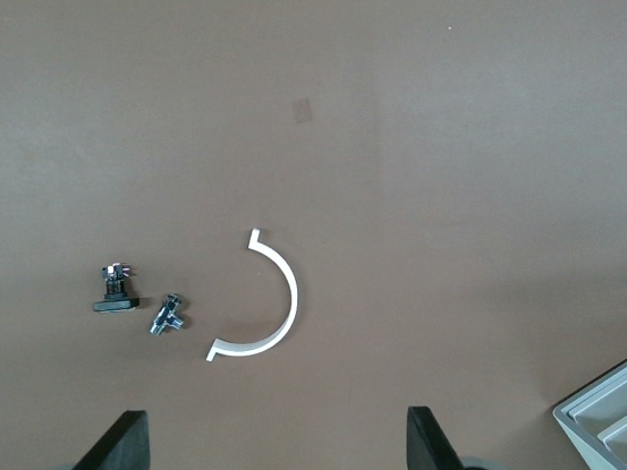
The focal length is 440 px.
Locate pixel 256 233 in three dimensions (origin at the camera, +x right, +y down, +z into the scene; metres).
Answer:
(-0.076, -0.001, 0.588)

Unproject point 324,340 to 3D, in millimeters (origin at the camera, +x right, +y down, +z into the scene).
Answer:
(16, 150, 619)

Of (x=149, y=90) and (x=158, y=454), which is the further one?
(x=158, y=454)

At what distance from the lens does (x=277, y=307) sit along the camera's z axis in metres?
0.610

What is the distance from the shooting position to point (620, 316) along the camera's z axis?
62.7cm

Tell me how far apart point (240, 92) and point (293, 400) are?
0.434m

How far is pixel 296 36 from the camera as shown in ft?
1.854

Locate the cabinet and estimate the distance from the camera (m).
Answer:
(623, 429), 0.548 m

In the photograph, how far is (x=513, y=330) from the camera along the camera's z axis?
2.054 ft

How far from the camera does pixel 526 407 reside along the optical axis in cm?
64.2

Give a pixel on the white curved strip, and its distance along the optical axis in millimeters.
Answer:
(294, 295), 596 millimeters

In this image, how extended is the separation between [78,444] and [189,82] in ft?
1.783

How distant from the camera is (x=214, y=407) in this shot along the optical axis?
0.626 m

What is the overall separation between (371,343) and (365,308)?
0.053 m

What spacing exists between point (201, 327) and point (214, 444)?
18.2cm

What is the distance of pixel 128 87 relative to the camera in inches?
22.29

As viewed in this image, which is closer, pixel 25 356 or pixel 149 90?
pixel 149 90

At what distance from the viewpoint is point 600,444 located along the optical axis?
0.551 meters
